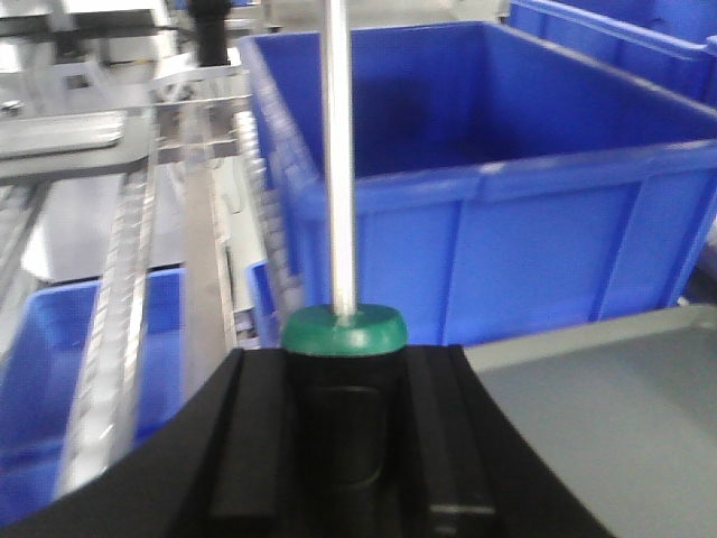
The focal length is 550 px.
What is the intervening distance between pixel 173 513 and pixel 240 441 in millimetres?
21

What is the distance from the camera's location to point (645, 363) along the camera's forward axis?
1.456ft

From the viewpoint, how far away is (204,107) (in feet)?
3.393

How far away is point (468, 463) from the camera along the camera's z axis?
0.079 m

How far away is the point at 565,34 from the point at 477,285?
61.3cm

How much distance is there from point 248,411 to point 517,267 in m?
0.367

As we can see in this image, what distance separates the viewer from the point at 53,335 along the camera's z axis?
1.274m

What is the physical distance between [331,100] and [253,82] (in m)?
0.494

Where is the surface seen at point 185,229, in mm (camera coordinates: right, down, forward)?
(-186, -18, 641)

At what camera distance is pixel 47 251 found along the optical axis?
1.557m

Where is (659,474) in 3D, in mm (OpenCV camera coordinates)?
(202, 149, 359)

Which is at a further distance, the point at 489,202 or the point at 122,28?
the point at 122,28

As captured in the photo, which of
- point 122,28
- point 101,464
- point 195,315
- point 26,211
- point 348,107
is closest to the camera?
point 348,107

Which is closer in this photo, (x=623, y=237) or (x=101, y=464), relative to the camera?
(x=101, y=464)

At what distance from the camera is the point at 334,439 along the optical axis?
4.04 inches

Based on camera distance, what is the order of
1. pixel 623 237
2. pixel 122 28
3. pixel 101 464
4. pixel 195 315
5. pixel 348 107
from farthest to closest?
pixel 122 28
pixel 195 315
pixel 623 237
pixel 101 464
pixel 348 107

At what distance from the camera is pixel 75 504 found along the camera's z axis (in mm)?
66

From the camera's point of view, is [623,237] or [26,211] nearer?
[623,237]

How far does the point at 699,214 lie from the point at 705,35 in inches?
29.33

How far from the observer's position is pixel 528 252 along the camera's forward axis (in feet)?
1.389

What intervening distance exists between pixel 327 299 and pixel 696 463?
268mm

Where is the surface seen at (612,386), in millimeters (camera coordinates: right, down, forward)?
(202, 108, 423)

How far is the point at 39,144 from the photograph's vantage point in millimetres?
863
